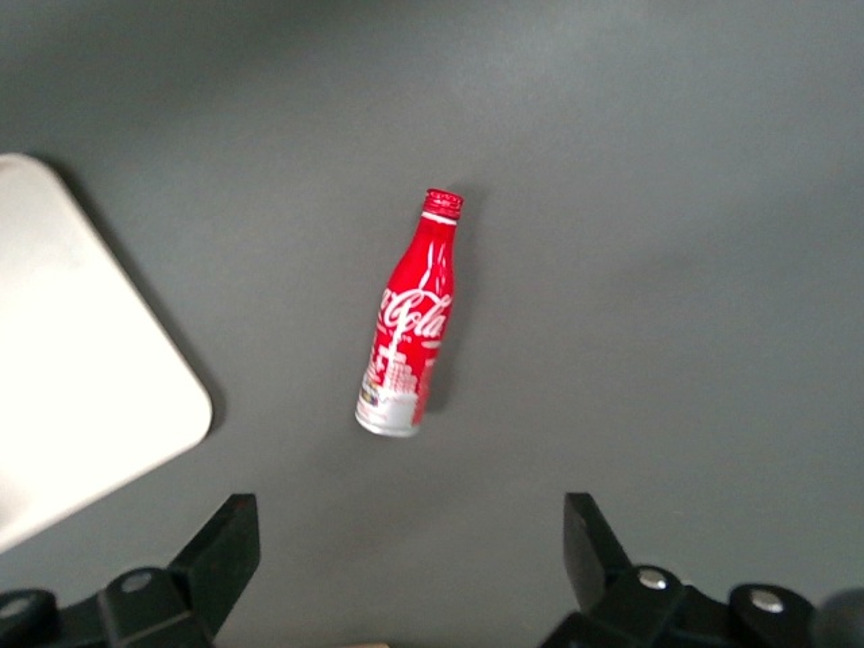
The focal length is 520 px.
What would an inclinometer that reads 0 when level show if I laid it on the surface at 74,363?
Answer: Around 0°
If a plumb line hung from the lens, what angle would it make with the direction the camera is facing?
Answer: Around 13°
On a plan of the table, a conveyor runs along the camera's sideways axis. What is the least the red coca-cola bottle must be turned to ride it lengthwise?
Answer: Around 76°
